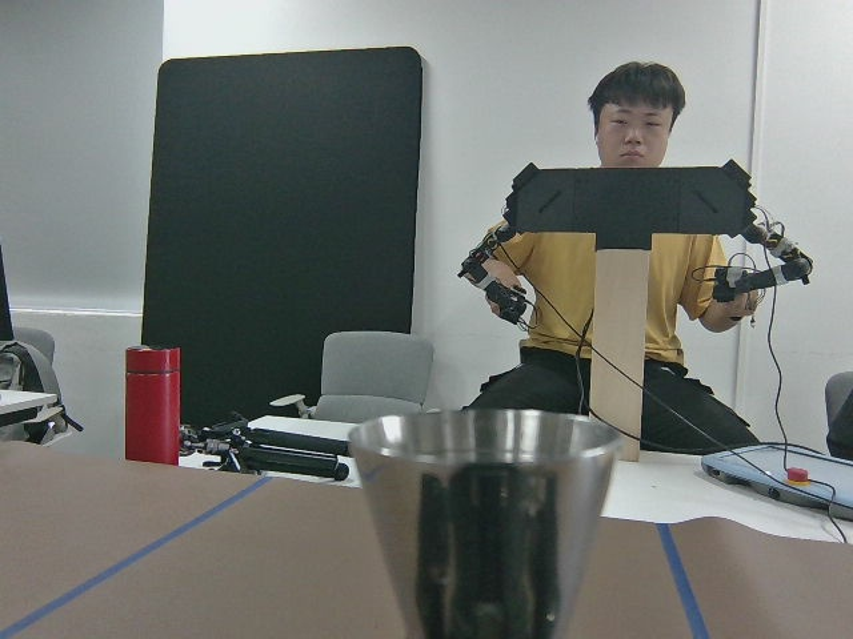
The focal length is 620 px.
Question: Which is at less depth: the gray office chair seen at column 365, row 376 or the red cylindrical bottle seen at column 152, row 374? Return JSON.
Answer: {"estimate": "red cylindrical bottle"}

